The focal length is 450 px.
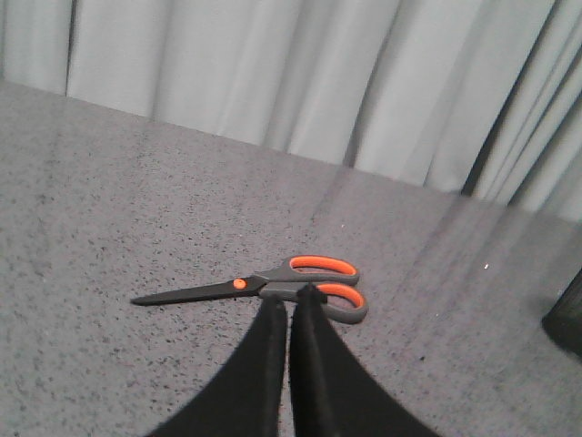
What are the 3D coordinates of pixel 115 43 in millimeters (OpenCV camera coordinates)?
(-210, -186, 537)

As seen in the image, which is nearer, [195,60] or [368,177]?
[195,60]

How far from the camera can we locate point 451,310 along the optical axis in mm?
436

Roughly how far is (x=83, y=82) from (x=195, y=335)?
0.396 metres

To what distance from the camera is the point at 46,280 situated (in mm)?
302

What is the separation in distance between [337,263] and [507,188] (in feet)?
1.802

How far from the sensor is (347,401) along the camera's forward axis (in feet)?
0.229

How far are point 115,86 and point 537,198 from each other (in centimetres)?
74.3

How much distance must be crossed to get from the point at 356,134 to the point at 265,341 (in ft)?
2.085

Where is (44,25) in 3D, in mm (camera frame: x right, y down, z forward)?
(-281, -199, 514)

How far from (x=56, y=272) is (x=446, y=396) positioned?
0.291 m

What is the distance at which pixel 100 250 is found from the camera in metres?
0.345

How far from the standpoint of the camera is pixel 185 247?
1.261 feet

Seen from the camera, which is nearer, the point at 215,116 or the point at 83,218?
the point at 83,218

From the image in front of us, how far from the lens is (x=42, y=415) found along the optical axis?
0.738 feet

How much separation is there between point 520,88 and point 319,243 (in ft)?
1.576

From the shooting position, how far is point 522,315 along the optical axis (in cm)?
47.3

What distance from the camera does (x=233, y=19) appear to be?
1.845 feet

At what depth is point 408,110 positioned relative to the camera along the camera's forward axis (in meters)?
0.669

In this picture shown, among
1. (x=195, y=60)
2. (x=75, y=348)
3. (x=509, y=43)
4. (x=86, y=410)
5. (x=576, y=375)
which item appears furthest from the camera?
(x=509, y=43)

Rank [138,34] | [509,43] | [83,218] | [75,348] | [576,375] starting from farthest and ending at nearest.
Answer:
[509,43], [138,34], [576,375], [83,218], [75,348]

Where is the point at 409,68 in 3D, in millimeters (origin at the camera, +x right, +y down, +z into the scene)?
(169, -188, 643)
